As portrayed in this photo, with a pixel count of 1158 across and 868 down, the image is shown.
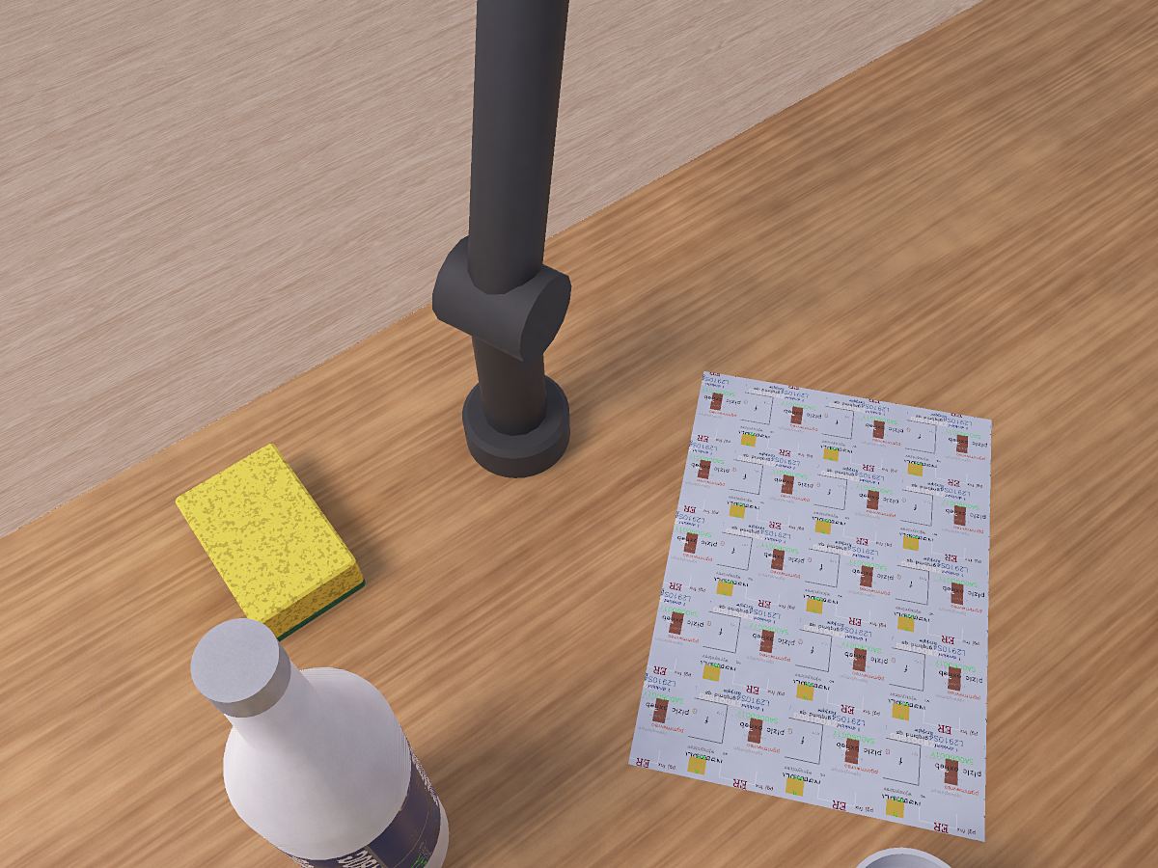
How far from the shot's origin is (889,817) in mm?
619

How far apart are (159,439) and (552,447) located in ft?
3.606

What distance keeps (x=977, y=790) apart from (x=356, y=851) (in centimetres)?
37.1

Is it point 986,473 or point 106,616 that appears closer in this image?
point 106,616

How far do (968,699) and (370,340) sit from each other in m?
0.491

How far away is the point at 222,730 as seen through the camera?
65.2 cm

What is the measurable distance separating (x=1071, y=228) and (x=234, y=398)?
4.086ft

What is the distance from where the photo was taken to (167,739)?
64.9 centimetres

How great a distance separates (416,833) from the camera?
1.722 feet

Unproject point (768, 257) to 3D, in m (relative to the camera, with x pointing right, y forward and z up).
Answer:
(0.152, 0.849, 0.142)

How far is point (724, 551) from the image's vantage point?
28.01 inches

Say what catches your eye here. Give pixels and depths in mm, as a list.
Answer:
- sponge (271, 542): 678 mm
- bottle (317, 757): 415 mm

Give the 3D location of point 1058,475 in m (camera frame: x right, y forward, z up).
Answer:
(0.335, 0.739, -0.029)

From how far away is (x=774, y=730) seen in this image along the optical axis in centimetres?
64.7

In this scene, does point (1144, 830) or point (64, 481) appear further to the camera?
point (64, 481)

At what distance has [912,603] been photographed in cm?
69.0

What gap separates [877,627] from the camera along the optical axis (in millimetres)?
681

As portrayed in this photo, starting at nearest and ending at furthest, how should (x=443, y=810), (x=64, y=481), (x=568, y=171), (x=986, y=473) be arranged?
(x=443, y=810) → (x=986, y=473) → (x=64, y=481) → (x=568, y=171)
